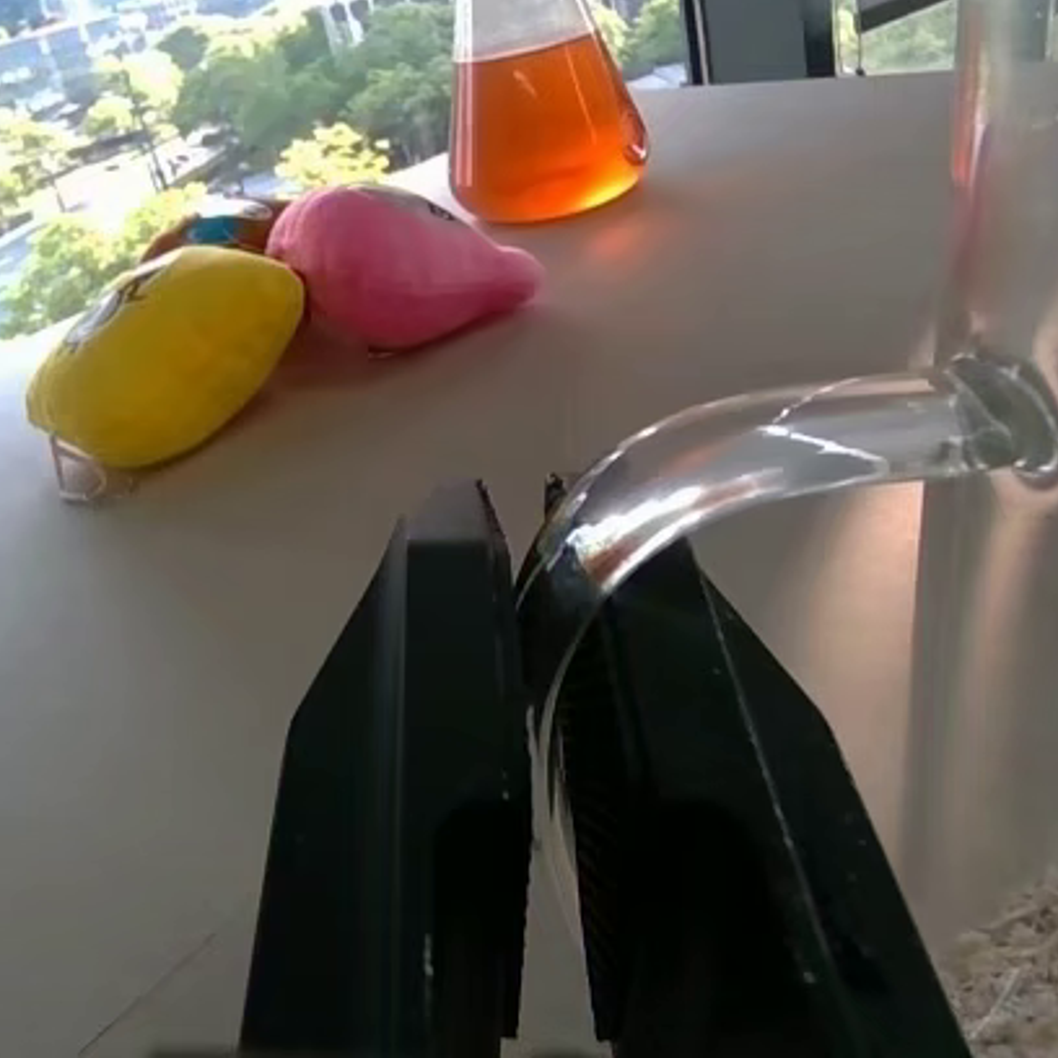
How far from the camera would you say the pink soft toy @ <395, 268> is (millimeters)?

The pink soft toy @ <395, 268> sits about 354 mm away.

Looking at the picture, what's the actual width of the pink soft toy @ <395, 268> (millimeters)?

I'd say 52 mm.

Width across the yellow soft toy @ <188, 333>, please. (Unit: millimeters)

roughly 57 mm

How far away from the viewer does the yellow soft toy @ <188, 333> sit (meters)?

I'd estimate 0.329 m.

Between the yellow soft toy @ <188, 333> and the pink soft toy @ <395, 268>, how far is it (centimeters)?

Looks like 7.4 cm.

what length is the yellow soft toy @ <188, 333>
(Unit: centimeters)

I'd put the yellow soft toy @ <188, 333> at 8.5 cm.

